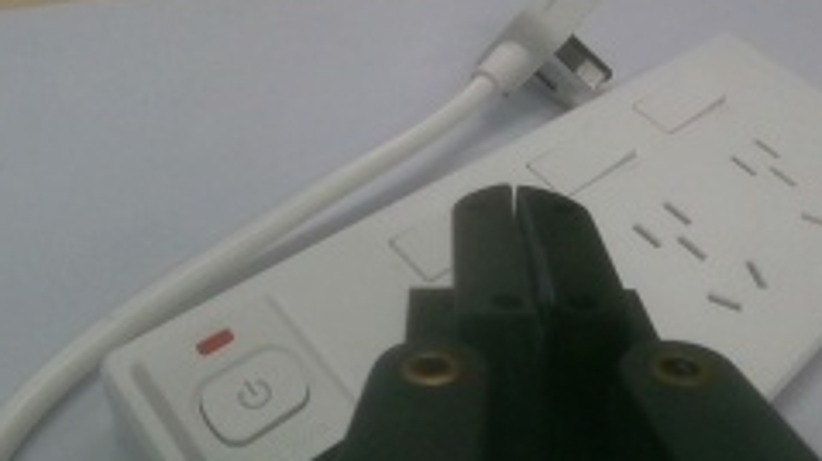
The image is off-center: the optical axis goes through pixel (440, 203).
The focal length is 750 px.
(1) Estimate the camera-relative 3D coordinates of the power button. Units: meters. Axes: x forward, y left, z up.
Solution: [0.135, 0.033, -0.035]
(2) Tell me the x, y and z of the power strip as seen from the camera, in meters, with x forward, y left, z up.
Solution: [0.193, -0.083, 0.000]
